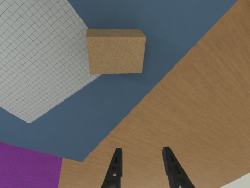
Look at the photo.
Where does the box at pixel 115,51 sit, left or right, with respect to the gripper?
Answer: left
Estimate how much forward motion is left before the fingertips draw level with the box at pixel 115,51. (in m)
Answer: 0.186
